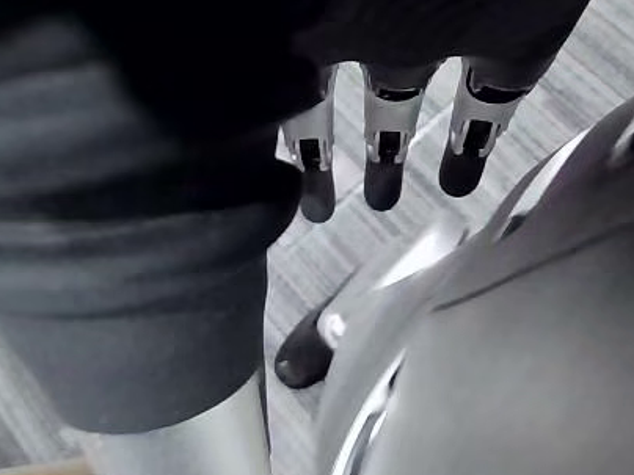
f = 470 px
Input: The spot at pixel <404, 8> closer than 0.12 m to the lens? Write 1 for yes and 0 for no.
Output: 1
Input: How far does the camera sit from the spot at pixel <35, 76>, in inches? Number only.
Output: 1.7
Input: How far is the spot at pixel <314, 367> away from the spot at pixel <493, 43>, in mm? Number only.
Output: 536
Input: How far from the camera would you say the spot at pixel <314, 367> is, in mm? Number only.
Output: 577
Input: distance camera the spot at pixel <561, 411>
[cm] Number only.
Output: 8.1
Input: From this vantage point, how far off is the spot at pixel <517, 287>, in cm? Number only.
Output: 10.5
